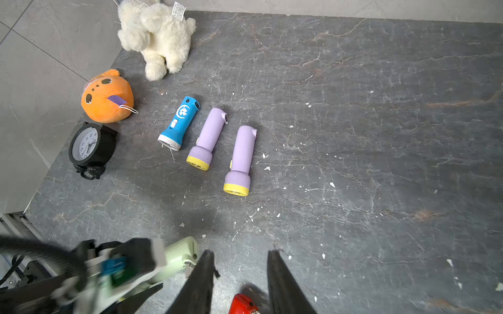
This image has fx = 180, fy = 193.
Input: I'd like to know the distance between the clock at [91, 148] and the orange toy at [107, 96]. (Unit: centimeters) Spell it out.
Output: thirteen centimetres
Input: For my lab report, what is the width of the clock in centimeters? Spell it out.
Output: eleven centimetres
